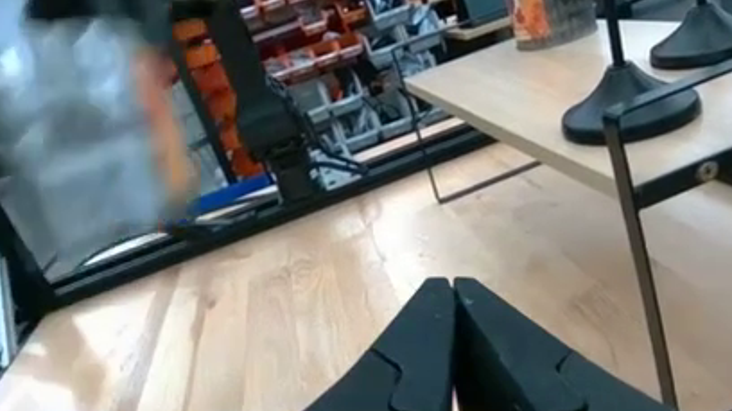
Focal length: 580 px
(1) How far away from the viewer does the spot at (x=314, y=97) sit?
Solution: 2.371 meters
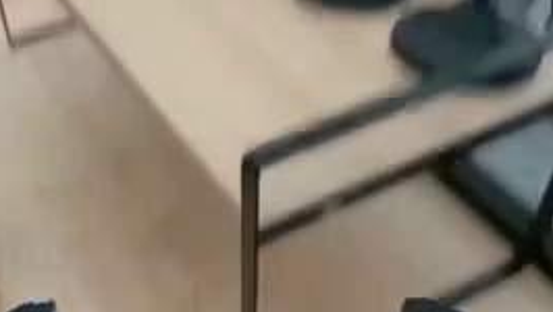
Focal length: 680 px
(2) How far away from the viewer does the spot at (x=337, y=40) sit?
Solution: 0.354 meters
